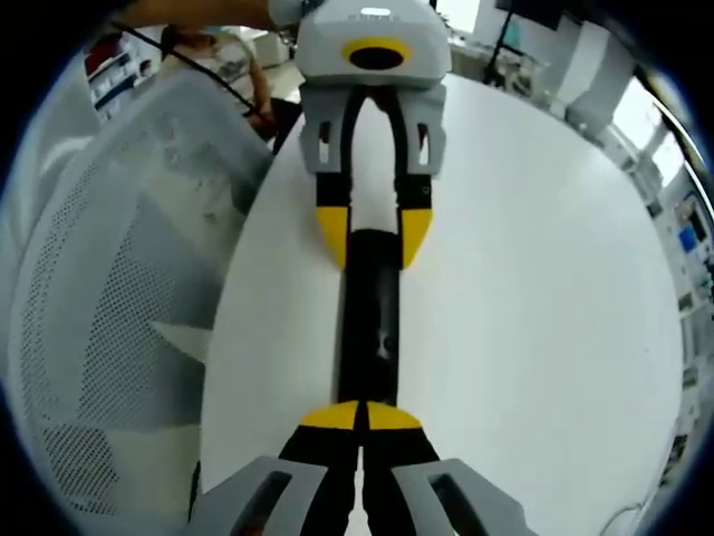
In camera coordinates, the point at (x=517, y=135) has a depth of 28.2 cm.
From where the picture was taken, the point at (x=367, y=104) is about 27.8 cm away.
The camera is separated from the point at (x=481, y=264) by 18.4 cm.
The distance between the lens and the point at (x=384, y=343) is 15.1 cm.
